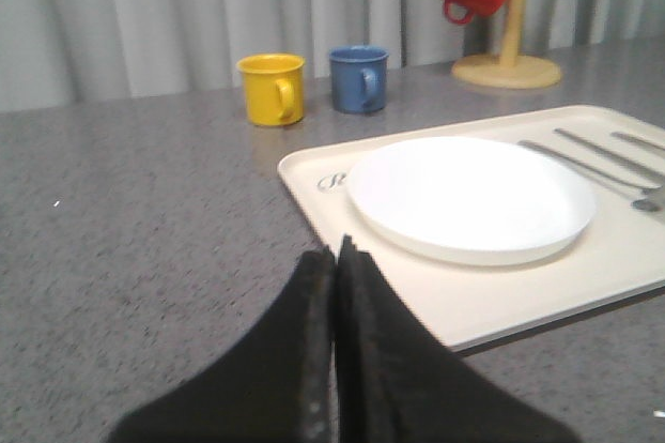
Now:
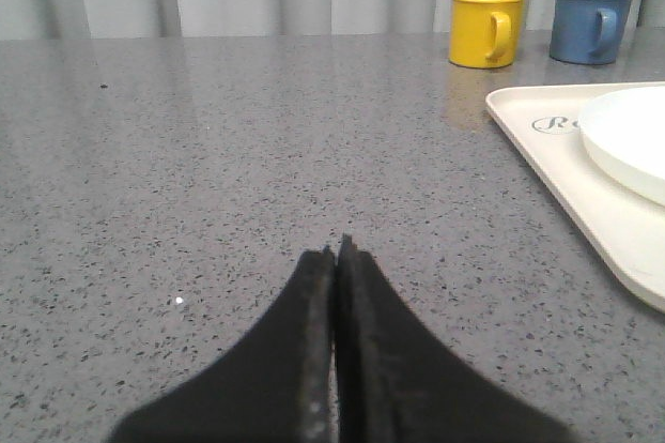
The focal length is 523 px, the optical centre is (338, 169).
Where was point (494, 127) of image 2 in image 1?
[287, 193]
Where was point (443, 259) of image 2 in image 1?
hidden
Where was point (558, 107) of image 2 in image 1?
[339, 163]
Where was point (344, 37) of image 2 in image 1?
[146, 100]
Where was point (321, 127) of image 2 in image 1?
[129, 215]
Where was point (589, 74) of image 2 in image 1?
[364, 123]
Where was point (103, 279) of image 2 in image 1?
out of view
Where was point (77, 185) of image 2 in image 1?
out of view
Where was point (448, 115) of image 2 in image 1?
[249, 183]
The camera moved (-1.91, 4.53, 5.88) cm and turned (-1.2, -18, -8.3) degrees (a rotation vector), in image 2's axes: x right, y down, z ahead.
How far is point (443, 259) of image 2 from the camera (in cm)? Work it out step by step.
In image 1: hidden, so can't triangulate
Depth by eye ≈ 24.8 cm
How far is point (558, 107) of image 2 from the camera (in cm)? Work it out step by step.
In image 1: (339, 163)
Lens distortion: small
Corrected for the turn = (339, 163) rotated by (1.2, 18, 8.3) degrees = (510, 164)
Shift in y = 164 − 107 = 57 px
Pixels from centre = 164 − 169 = -5 px
Depth = (focal length × move down − pixels from centre × move ahead) / shift = (523 × 4.53 − (-5) × 5.88) / 57 = (2369.19 − (-29.4)) / 57 = 2398.59 / 57 = 42.1 cm
